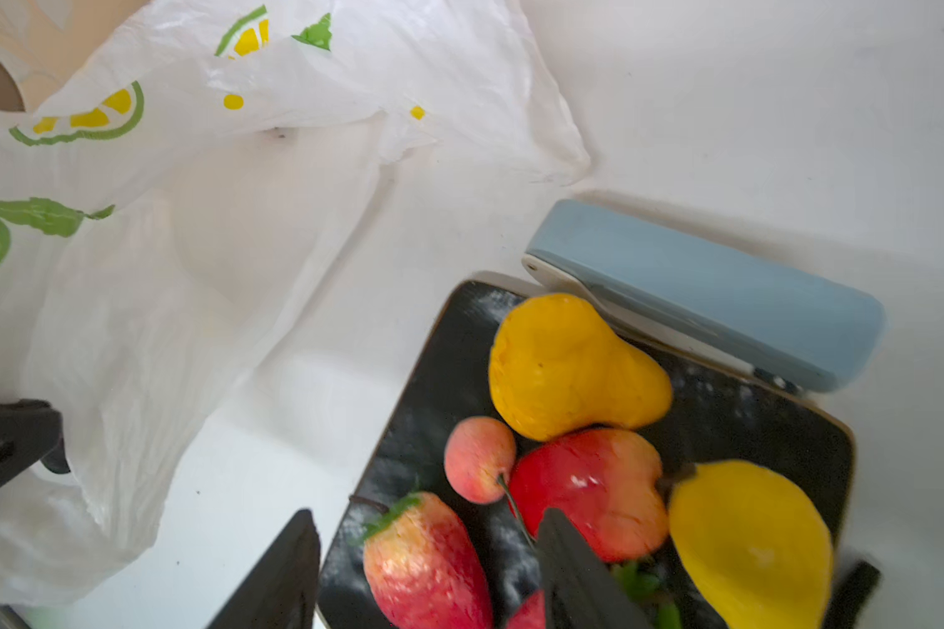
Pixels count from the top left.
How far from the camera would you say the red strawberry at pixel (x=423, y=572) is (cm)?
19.1 centimeters.

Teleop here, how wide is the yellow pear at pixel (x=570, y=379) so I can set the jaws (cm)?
Around 7.2 centimeters across.

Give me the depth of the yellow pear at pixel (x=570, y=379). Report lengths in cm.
Somewhere near 17.8 centimeters.

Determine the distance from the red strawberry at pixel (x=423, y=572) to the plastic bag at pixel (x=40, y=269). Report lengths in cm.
About 20.7 centimeters apart.

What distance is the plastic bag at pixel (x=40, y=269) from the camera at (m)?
It's 0.177 meters away.

